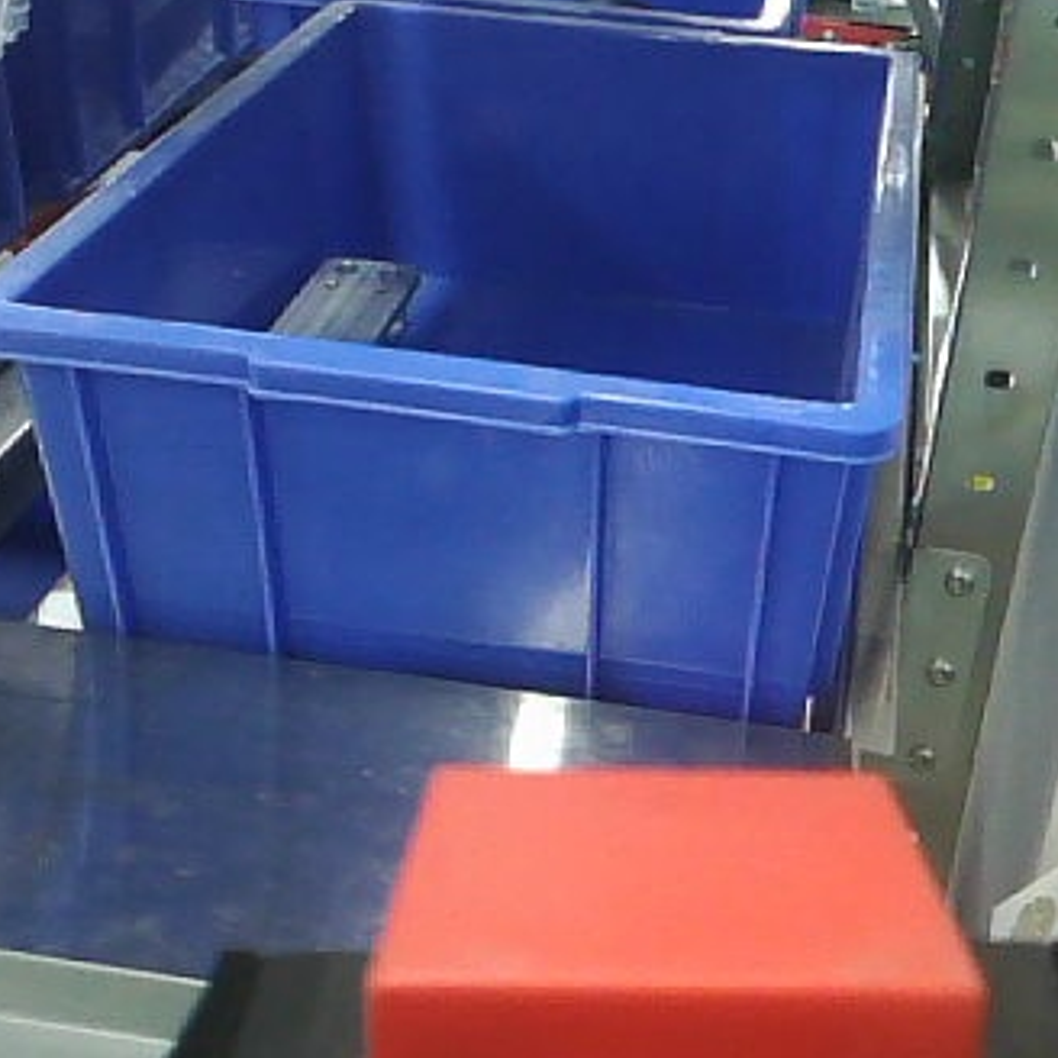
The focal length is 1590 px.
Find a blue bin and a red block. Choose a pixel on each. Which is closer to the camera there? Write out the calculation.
Blue bin: pixel (591, 482), depth ~ 60.2 cm
Red block: pixel (685, 1008), depth ~ 8.3 cm
Depths: 8.3 < 60.2
Closer to the camera: red block
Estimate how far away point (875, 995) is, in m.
0.084
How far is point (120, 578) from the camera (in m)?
0.666
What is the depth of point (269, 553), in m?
0.647
